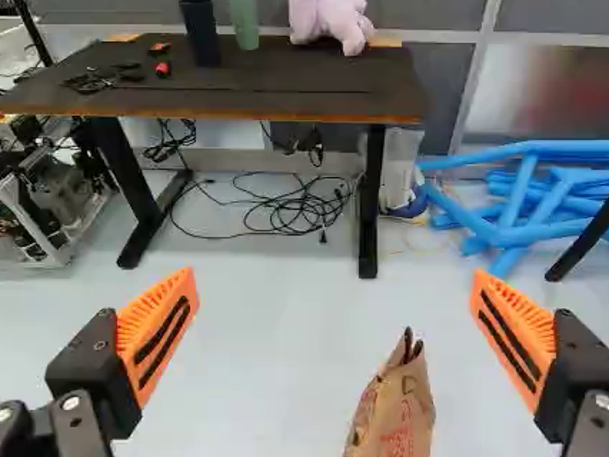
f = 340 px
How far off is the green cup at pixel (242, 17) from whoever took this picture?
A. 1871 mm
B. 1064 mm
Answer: B.
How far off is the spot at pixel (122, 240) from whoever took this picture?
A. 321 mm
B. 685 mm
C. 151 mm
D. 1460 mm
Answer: D.
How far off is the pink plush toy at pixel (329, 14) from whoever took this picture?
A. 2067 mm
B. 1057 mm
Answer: B.
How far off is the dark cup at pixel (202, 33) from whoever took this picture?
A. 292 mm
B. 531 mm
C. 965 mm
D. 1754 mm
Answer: C.
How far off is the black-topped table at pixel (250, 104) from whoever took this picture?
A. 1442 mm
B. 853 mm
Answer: B.
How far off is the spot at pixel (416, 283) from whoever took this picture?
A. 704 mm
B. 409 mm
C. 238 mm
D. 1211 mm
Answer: D.
